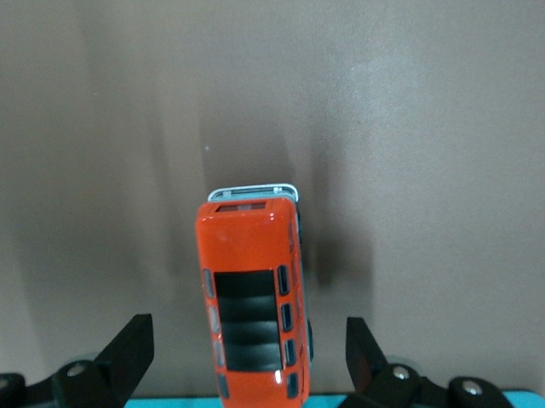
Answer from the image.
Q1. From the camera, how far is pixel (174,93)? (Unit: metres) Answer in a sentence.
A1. Its depth is about 0.186 m.

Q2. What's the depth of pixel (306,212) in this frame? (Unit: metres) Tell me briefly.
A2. Depth: 0.191 m.

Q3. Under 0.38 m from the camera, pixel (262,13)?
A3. yes

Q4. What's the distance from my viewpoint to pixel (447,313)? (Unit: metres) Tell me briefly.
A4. 0.194 m or so.

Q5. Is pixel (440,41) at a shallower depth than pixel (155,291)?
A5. yes

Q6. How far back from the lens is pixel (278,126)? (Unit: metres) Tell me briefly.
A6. Estimated at 0.184 m.

